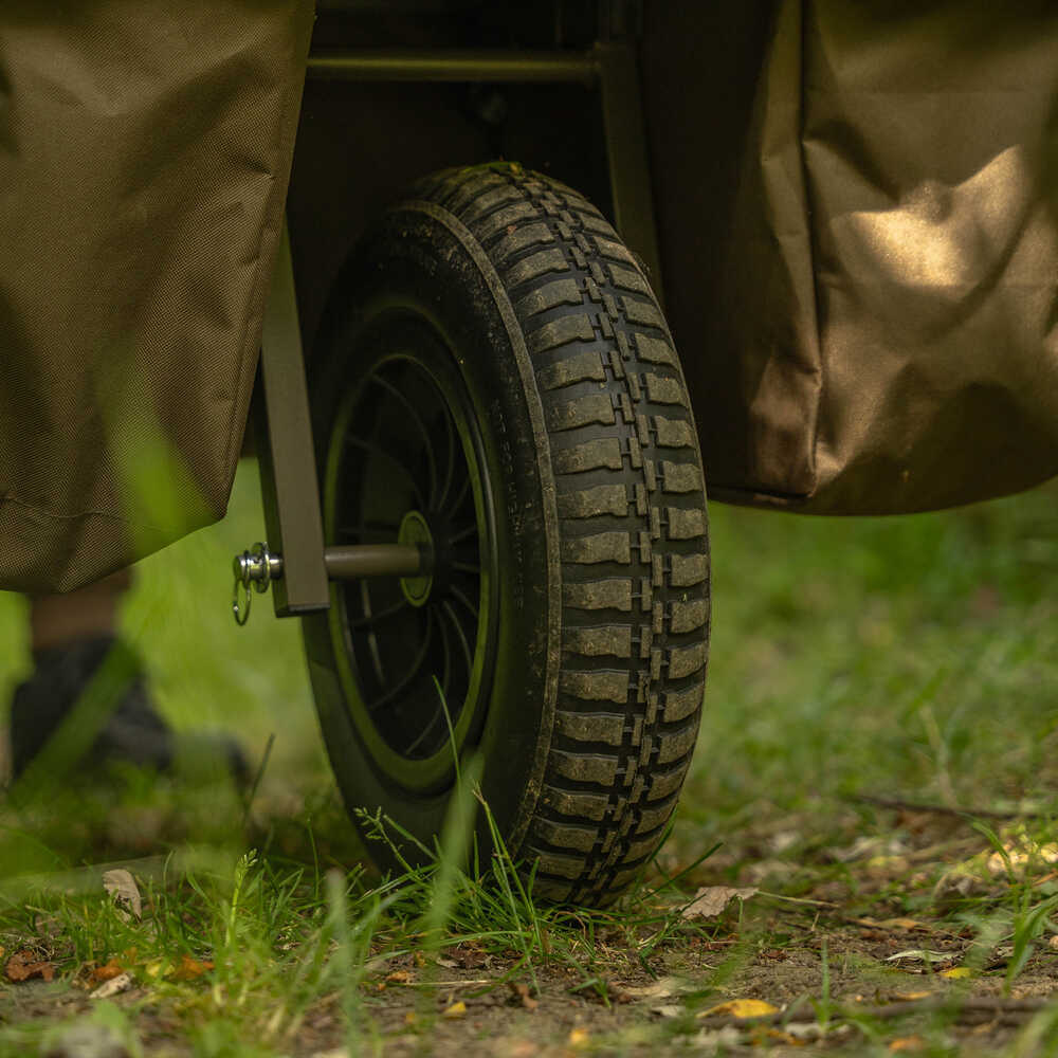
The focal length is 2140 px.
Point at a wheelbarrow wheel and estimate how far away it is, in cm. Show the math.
Pixel: (516, 530)
Endpoints: (485, 170), (543, 895)
Span in the image = √((543 − 485)² + (895 − 170)²) = 727 px
Real span ≈ 36.5 cm
Distance = focal length × real span / span in the image = 2140 × 36.5 / 727 = 107.4 cm
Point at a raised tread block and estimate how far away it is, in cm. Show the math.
Pixel: (594, 724)
Endpoints: (559, 730), (623, 717)
Span in the image = √((623 − 559)² + (730 − 717)²) = 65 px
Real span ≈ 3.2 cm
Distance = focal length × real span / span in the image = 2140 × 3.2 / 65 = 105.4 cm
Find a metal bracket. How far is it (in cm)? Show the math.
Pixel: (289, 452)
Endpoints: (283, 230), (298, 610)
Span in the image = √((298 − 283)² + (610 − 230)²) = 380 px
Real span ≈ 20.2 cm
Distance = focal length × real span / span in the image = 2140 × 20.2 / 380 = 113.8 cm
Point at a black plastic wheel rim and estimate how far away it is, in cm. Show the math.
Pixel: (417, 617)
Endpoints: (408, 316), (421, 790)
Span in the image = √((421 − 408)² + (790 − 316)²) = 474 px
Real span ≈ 26.8 cm
Distance = focal length × real span / span in the image = 2140 × 26.8 / 474 = 121.0 cm
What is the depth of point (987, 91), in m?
1.111
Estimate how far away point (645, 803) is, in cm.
105.5
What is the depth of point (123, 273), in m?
1.023
